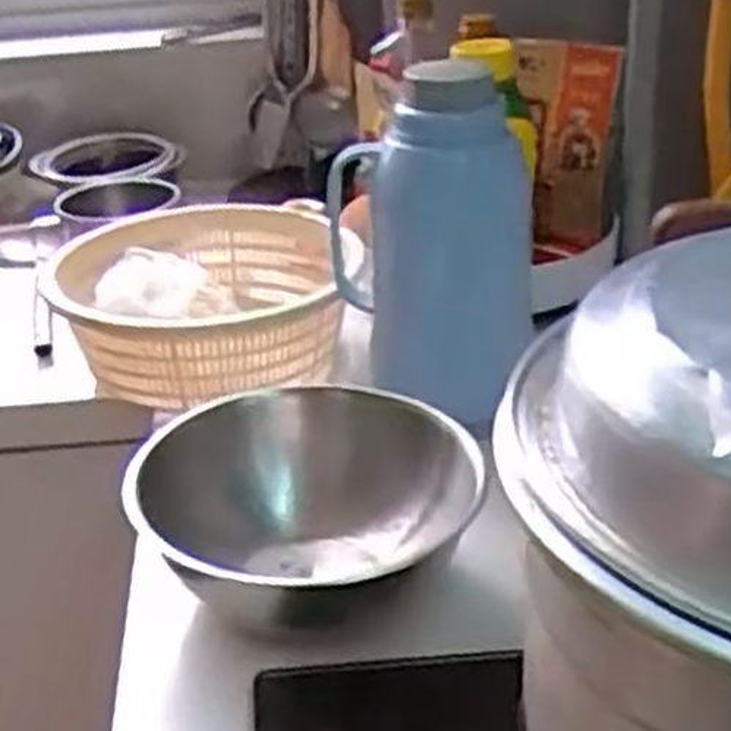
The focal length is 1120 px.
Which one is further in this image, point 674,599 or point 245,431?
point 245,431

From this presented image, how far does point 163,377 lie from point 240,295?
0.226 metres

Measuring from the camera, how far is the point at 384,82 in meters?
1.047

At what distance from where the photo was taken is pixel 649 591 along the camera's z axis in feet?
1.155

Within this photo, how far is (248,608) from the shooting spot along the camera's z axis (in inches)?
26.36

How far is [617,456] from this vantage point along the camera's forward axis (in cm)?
38.4

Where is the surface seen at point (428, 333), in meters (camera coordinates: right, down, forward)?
(0.057, -0.029, 1.024)

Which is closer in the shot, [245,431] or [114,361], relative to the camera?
[245,431]

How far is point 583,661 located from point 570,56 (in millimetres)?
879

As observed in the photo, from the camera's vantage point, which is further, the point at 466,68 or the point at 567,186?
the point at 567,186

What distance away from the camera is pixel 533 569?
430 mm

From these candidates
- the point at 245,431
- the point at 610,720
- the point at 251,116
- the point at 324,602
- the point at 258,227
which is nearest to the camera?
the point at 610,720

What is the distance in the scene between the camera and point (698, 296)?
0.435 m

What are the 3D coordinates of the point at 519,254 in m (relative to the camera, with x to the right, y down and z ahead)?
(0.124, -0.090, 0.916)

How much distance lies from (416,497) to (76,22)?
1.081m

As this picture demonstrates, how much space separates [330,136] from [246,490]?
704 mm

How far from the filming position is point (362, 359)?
1.116 meters

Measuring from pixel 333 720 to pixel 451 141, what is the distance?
0.413 metres

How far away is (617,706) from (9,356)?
3.280 feet

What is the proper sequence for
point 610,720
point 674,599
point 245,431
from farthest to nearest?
point 245,431 > point 610,720 > point 674,599

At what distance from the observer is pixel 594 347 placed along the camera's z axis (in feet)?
1.425

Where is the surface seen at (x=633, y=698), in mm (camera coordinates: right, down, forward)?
(86, 107, 367)

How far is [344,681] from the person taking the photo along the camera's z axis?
2.144 ft
